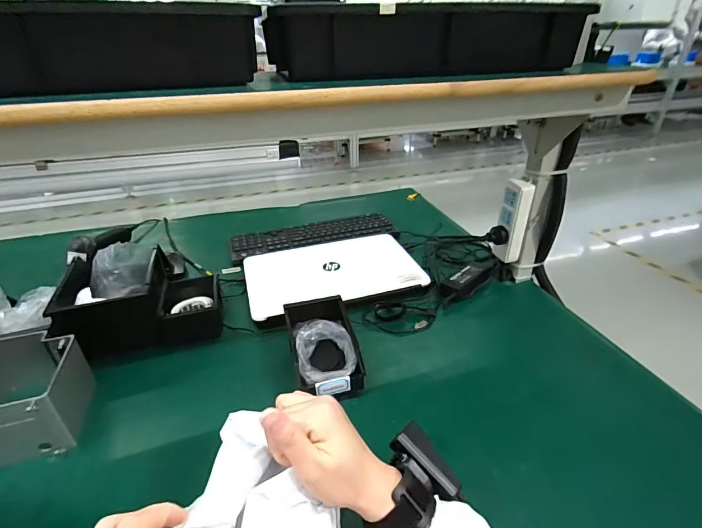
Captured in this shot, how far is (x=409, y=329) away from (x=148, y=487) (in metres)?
0.466

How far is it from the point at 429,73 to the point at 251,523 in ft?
1.658

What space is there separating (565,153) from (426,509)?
626 mm

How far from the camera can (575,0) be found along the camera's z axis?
491 millimetres

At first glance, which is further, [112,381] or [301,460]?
[112,381]

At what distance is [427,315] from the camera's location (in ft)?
2.431

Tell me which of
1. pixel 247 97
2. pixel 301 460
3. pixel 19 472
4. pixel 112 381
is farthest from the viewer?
pixel 112 381

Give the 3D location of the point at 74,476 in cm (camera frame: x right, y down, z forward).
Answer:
(-37.0, 28.4, 53.1)

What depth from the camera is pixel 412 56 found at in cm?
47.4

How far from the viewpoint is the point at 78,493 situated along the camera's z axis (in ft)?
1.683

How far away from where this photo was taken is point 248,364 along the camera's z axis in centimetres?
68.5

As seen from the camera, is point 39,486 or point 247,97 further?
point 39,486

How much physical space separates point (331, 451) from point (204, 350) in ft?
1.598

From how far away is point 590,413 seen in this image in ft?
1.749

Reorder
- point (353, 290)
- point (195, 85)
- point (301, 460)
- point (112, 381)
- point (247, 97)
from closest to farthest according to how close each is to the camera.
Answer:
point (301, 460) < point (247, 97) < point (195, 85) < point (112, 381) < point (353, 290)

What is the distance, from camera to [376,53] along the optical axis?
466mm

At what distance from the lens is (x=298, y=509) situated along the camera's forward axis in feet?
1.016

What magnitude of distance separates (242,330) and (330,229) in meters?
0.393

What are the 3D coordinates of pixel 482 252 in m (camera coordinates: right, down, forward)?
(0.311, -0.026, 0.912)

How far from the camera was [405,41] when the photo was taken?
463mm

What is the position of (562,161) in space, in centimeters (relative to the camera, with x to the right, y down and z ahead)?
(38.3, -18.4, 69.4)

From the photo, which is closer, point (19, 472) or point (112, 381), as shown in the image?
point (19, 472)

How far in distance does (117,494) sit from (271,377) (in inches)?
9.79
